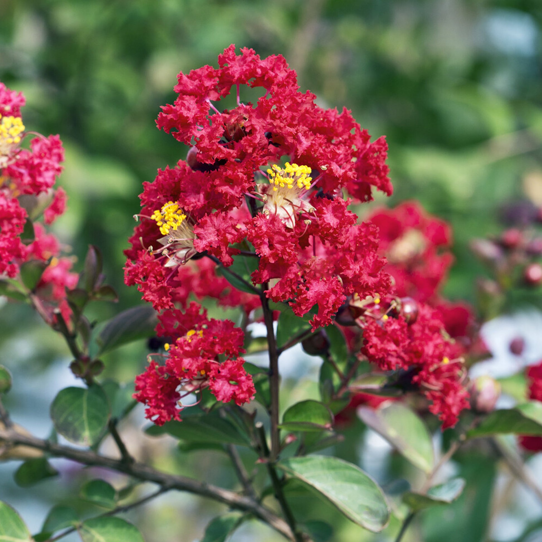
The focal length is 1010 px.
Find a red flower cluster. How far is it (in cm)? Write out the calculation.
Pixel: (252, 213)
Endpoints: (174, 416), (296, 77)
Size in the image = sqrt((296 - 174)^2 + (416 - 77)^2) = 360 px
True size ≈ 9.5 cm
Distance from the camera = focal length * true size / size in the image = 1010 * 9.5 / 360 = 26.7 cm
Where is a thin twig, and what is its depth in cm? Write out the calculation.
Pixel: (273, 379)
Endpoints: (265, 284), (276, 458)
Size in the image = sqrt((276 - 265)^2 + (458 - 284)^2) = 174 px
True size ≈ 4.8 cm
Distance from the camera = focal length * true size / size in the image = 1010 * 4.8 / 174 = 27.9 cm
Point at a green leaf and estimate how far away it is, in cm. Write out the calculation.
Pixel: (343, 488)
Endpoints: (292, 457), (388, 518)
Size in the image = sqrt((388 - 292)^2 + (518 - 457)^2) = 114 px
True size ≈ 3.2 cm
Distance from the camera = focal length * true size / size in the image = 1010 * 3.2 / 114 = 28.4 cm
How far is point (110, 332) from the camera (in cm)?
31.9
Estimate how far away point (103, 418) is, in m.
0.31
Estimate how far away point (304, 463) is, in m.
0.29
